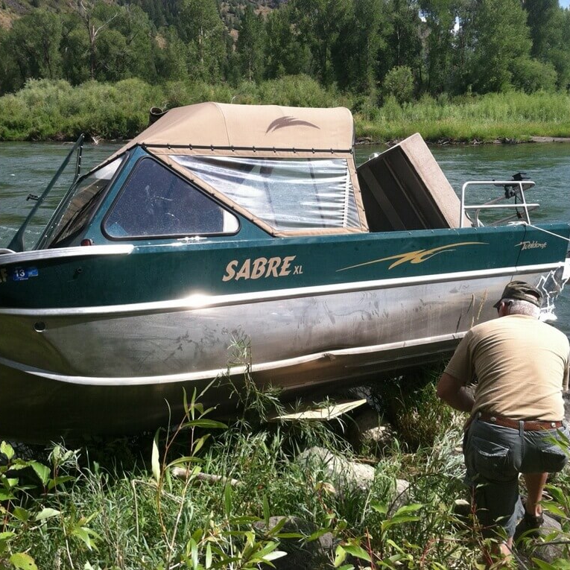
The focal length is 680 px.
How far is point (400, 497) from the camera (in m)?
3.78
